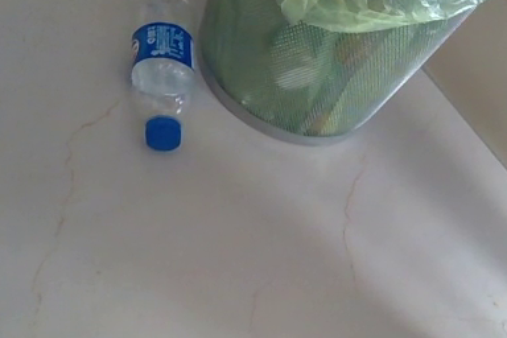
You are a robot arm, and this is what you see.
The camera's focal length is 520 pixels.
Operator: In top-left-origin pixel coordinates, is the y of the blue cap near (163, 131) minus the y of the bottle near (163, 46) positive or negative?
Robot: positive
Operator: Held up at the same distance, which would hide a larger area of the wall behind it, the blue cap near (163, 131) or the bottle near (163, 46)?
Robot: the bottle
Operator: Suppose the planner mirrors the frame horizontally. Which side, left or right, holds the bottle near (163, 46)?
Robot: right
